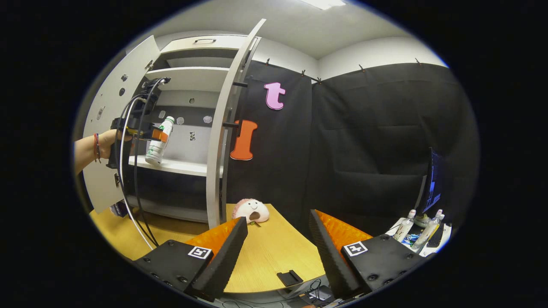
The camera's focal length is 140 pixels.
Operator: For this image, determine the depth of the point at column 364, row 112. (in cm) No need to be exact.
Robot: The estimated depth of the point at column 364, row 112 from the camera is 81 cm.
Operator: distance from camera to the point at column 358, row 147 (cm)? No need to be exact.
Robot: The distance from the camera to the point at column 358, row 147 comes out to 86 cm.
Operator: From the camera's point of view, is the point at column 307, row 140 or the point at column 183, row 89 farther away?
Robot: Out of the point at column 183, row 89 and the point at column 307, row 140, the one further from the camera is the point at column 307, row 140.
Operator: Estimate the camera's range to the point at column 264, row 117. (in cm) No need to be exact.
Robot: From where the picture was taken, the point at column 264, row 117 is about 98 cm away.
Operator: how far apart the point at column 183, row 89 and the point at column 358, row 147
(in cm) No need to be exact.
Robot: The actual distance between the point at column 183, row 89 and the point at column 358, row 147 is close to 122 cm.
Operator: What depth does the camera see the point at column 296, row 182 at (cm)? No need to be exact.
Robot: The depth of the point at column 296, row 182 is 111 cm.
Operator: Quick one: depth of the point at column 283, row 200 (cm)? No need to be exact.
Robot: From the viewpoint of this photo, the point at column 283, row 200 is 107 cm away.
